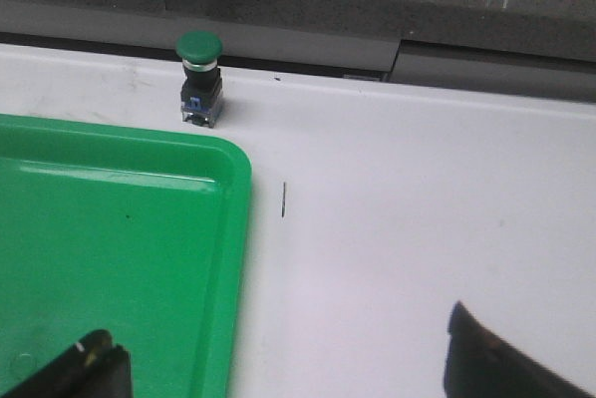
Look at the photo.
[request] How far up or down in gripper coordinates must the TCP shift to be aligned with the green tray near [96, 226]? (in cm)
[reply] 6 centimeters down
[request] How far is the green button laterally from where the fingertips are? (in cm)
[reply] 7 centimeters left
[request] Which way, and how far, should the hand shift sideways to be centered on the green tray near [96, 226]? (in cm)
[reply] 14 centimeters left
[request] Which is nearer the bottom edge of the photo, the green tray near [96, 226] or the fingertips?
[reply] the fingertips
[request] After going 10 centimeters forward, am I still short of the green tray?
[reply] yep
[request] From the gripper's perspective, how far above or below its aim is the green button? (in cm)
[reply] 7 centimeters up
